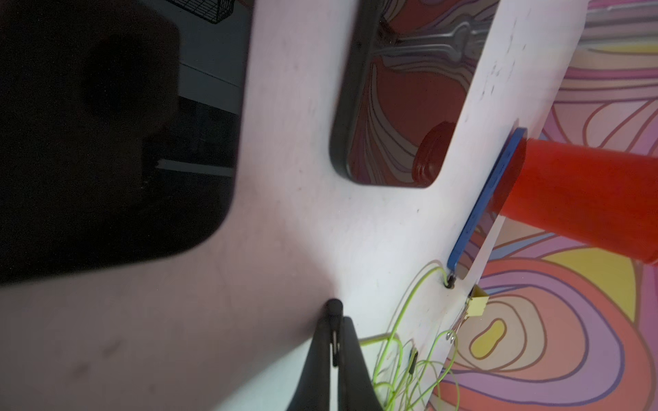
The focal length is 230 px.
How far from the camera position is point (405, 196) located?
115 millimetres

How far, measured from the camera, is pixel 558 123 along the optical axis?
390 millimetres

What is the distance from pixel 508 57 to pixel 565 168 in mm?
193

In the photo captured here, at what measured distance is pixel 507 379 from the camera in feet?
1.381

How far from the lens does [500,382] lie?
1.401 ft

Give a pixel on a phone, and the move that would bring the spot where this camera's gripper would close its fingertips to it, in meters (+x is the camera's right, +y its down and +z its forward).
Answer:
(107,142), offset (-0.034, -0.059, -0.061)

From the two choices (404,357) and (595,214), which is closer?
(404,357)

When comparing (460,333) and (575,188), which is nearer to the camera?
(575,188)

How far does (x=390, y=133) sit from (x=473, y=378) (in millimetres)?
584

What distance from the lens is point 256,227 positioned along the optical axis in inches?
2.43

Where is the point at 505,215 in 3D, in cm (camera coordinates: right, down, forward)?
(24.0, 1.7, 31.4)

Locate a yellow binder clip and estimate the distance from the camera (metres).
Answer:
(477, 304), 0.372 metres

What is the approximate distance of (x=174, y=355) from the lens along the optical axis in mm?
57

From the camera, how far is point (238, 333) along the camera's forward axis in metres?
0.069

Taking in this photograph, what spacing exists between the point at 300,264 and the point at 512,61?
195 millimetres

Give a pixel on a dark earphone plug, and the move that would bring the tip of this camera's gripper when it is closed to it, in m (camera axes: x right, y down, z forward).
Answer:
(334, 306), offset (0.002, -0.010, 0.000)

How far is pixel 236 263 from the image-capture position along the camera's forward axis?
0.201 feet

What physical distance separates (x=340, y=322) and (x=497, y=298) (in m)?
0.487

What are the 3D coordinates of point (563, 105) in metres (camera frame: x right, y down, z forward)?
(0.393, -0.153, 0.385)

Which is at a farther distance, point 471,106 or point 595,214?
point 595,214
